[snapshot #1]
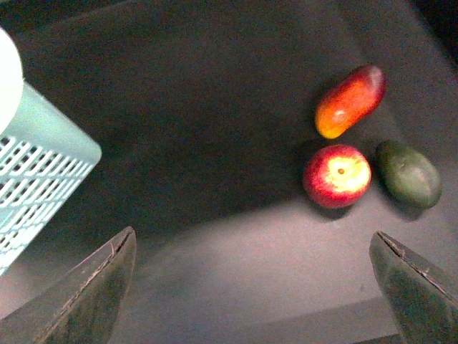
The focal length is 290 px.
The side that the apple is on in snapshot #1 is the right.
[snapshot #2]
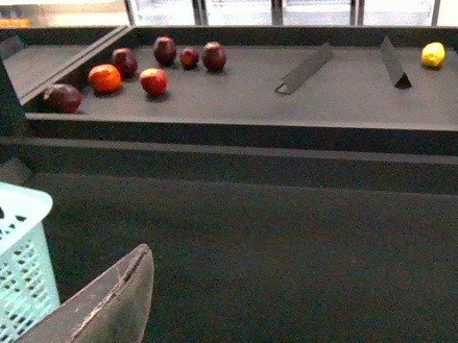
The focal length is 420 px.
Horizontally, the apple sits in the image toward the left.
